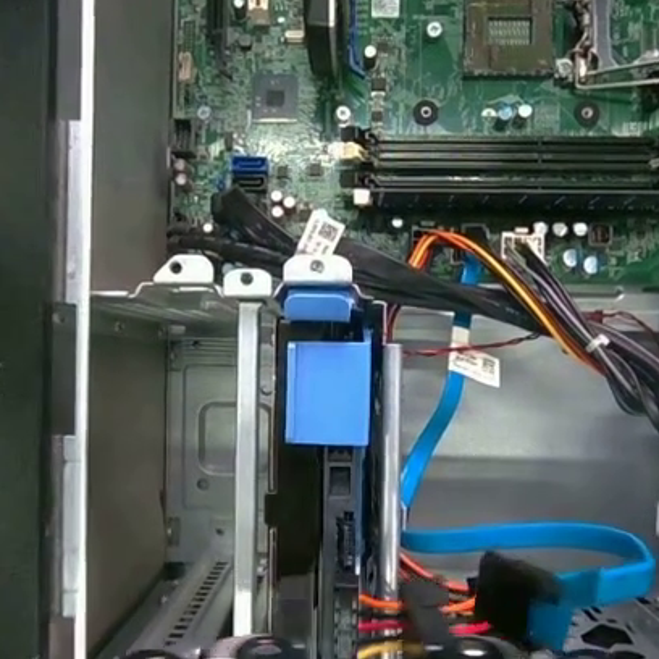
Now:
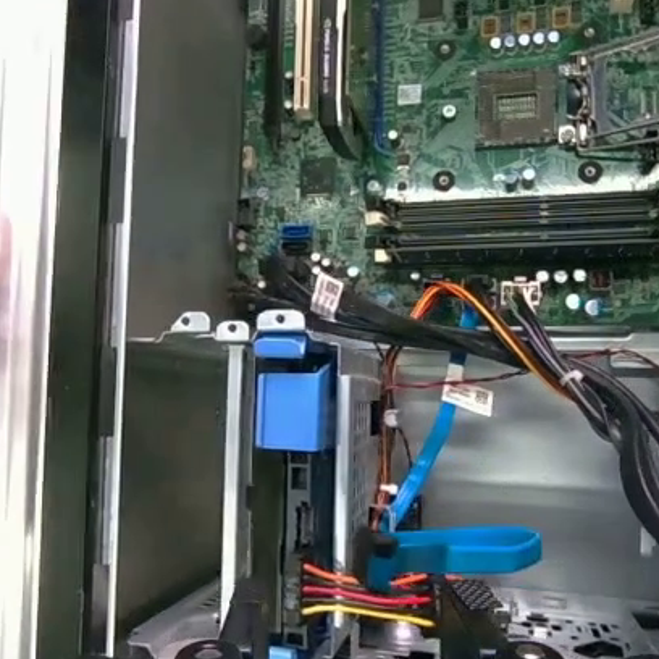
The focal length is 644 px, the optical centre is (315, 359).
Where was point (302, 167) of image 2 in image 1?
[254, 84]
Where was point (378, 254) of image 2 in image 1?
[358, 195]
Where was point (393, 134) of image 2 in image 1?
[370, 51]
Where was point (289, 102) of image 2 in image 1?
[241, 0]
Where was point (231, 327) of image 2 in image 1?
[245, 277]
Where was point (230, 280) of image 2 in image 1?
[168, 220]
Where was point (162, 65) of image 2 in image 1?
out of view
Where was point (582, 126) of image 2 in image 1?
[581, 60]
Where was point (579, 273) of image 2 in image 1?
[579, 226]
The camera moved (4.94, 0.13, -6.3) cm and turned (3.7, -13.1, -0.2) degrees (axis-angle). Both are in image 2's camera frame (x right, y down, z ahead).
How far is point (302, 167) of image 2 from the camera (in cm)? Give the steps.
Same point in image 1: (254, 84)
Lens distortion: small
With the camera's turn undone = (254, 84) rotated by (-3.7, 13.1, 0.2) degrees = (403, 131)
Shift in x = 403 − 302 = 101 px
Pixels from centre = 403 − 315 = 88 px
Depth = (focal length × move right − pixels from centre × move ahead) / shift = (644 × 4.94 − 88 × (-6.3)) / 101 = (3181.36 − (-554.4)) / 101 = 3735.76 / 101 = 37.0 cm
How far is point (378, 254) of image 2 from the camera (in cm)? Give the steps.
Same point in image 1: (358, 195)
Lens distortion: small
With the camera's turn undone = (358, 195) rotated by (-3.7, 13.1, 0.2) degrees = (510, 233)
Shift in x = 510 − 378 = 132 px
Pixels from centre = 510 − 315 = 195 px
Depth = (focal length × move right − pixels from centre × move ahead) / shift = (644 × 4.94 − 195 × (-6.3)) / 132 = (3181.36 − (-1228.5)) / 132 = 4409.86 / 132 = 33.4 cm
